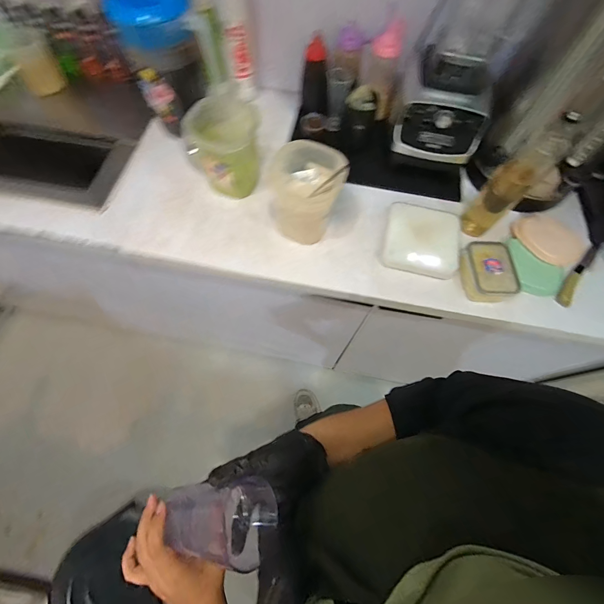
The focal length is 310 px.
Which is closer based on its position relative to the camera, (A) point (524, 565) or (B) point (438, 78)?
(A) point (524, 565)

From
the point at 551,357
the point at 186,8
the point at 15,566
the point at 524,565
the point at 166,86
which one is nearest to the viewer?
the point at 524,565

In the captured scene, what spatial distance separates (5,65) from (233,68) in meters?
0.582

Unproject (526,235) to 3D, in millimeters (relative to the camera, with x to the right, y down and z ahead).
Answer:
(511, -151, 708)

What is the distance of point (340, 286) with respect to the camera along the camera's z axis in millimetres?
642

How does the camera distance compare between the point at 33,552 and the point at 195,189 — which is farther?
the point at 33,552

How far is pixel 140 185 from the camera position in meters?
0.727

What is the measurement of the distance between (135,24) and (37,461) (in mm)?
1686

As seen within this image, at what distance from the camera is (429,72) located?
649mm

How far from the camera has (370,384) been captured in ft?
4.498

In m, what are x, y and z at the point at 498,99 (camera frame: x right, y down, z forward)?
(0.441, -0.456, 0.697)

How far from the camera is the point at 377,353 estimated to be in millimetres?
864

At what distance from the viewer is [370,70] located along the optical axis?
0.741m

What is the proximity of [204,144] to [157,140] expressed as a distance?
0.216 m

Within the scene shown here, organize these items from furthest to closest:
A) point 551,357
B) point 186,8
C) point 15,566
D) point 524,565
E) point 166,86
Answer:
point 15,566, point 551,357, point 166,86, point 186,8, point 524,565

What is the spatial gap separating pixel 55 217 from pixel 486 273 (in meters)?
0.926

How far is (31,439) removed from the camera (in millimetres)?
1386

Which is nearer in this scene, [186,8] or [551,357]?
[186,8]

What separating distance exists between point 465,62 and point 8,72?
109.6 centimetres

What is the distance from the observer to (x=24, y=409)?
1412 mm

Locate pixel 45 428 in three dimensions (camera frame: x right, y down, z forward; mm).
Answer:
(-1156, 568, 1398)

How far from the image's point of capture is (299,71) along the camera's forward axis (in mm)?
817

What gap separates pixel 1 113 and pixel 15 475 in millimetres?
1421
